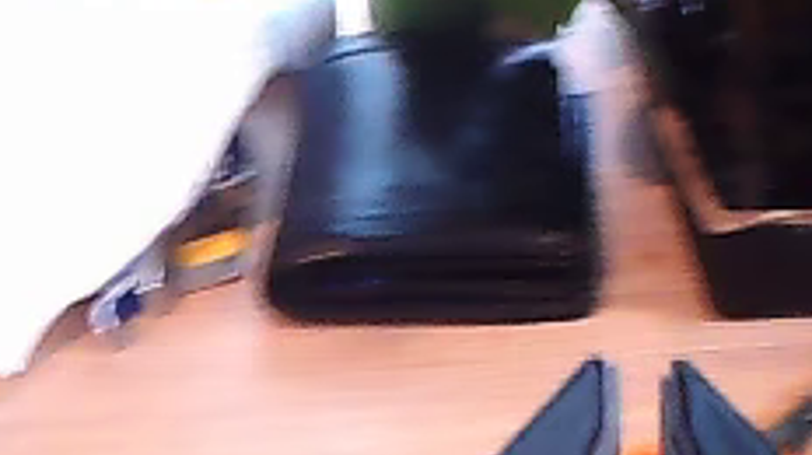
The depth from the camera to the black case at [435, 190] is 465 millimeters.
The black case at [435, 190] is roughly 88 millimeters across.
